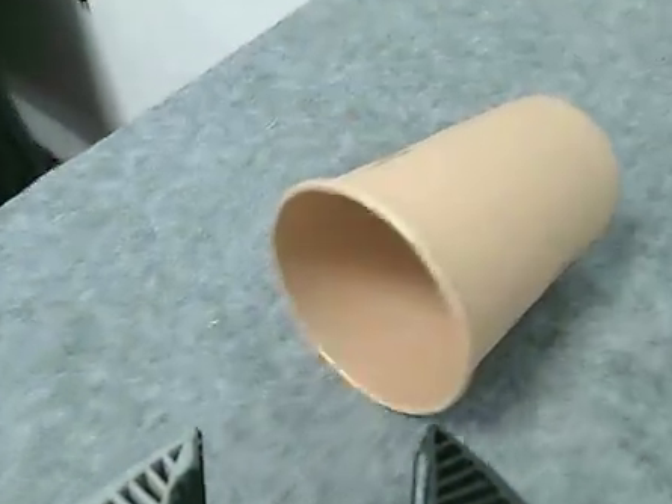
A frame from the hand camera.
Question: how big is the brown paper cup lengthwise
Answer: Roughly 95 millimetres at its longest.

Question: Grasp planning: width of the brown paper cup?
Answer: Close to 53 millimetres.

